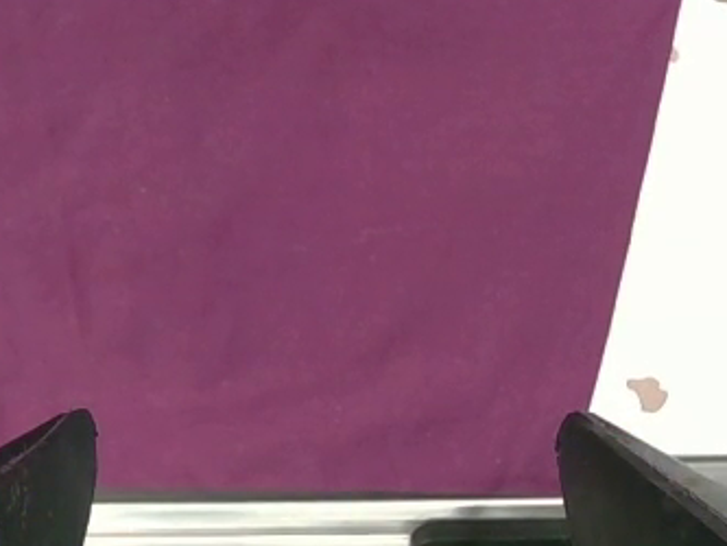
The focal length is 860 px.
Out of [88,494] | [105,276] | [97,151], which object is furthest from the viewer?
[105,276]

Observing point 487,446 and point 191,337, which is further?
point 487,446

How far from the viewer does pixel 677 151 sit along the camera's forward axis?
0.268 m

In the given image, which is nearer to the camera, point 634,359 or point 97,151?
point 97,151

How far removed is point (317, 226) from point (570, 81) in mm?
87

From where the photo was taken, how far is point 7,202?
268 mm

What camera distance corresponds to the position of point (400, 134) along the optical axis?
26.1 centimetres

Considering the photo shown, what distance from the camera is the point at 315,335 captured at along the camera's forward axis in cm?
29.5

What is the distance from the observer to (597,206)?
10.82 inches

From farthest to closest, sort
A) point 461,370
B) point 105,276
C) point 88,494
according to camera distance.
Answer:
1. point 461,370
2. point 105,276
3. point 88,494

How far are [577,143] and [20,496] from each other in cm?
20.2

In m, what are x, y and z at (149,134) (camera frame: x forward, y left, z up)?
(0.259, 0.064, 0.041)

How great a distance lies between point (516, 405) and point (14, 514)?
0.751 ft

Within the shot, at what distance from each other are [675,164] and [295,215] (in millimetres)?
119

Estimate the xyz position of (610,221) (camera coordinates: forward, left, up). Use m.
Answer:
(0.277, -0.078, 0.016)

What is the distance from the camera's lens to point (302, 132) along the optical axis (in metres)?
0.260

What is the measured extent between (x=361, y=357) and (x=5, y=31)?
0.496 feet

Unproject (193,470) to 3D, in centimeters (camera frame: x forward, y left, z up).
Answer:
(32.4, 6.5, -7.6)

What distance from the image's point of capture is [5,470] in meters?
0.108

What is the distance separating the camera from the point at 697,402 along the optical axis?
317 mm

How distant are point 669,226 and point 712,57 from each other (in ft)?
0.177

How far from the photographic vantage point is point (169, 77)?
0.251 m
